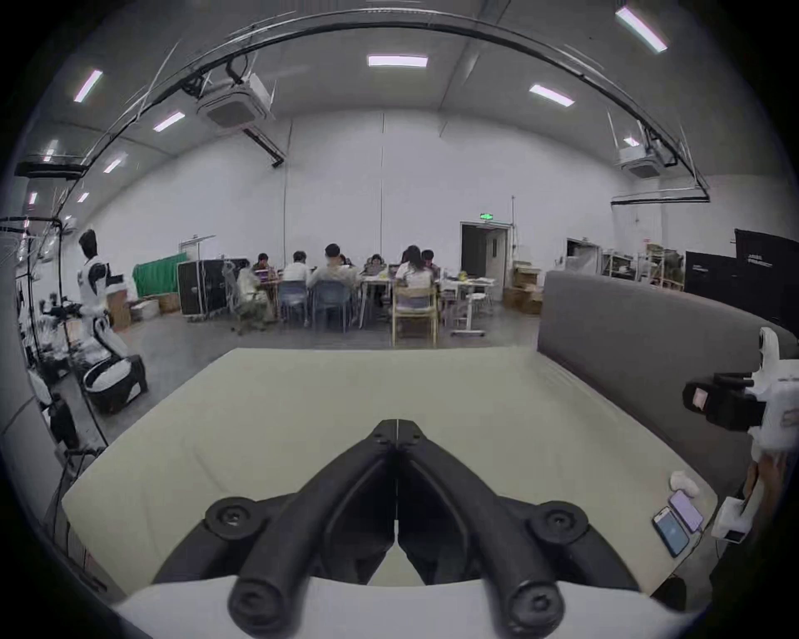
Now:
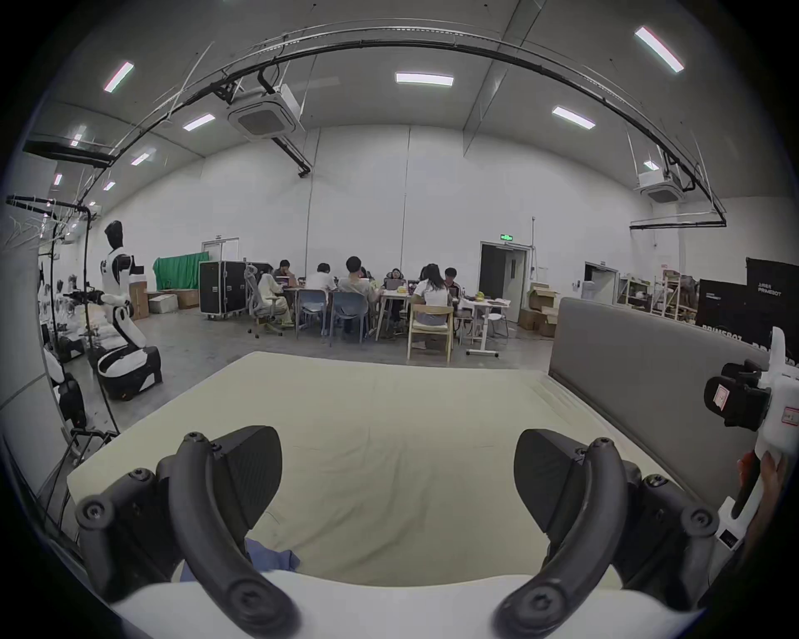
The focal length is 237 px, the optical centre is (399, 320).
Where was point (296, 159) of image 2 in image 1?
[269, 150]
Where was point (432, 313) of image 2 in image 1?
[415, 296]
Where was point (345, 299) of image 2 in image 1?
[325, 288]
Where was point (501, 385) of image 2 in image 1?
[490, 365]
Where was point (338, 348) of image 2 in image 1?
[322, 339]
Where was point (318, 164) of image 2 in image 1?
[291, 154]
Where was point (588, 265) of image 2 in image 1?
[570, 241]
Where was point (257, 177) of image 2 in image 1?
[230, 172]
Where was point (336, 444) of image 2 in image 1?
[322, 440]
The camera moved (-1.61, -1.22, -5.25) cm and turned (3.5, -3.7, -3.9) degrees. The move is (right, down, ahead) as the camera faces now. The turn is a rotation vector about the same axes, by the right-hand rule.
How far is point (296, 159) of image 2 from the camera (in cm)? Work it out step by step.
Match in image 1: (269, 150)
Lens distortion: too large to triangulate
Depth by eye ≈ 456.4 cm
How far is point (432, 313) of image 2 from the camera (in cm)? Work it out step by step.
Match in image 1: (415, 296)
Lens distortion: small
Corrected for the turn = (415, 296) rotated by (-3.5, 3.7, 3.9) degrees = (431, 312)
Disparity in x = 431 - 432 = -1 px, too small to triangulate
Depth by eye ≈ 287.2 cm
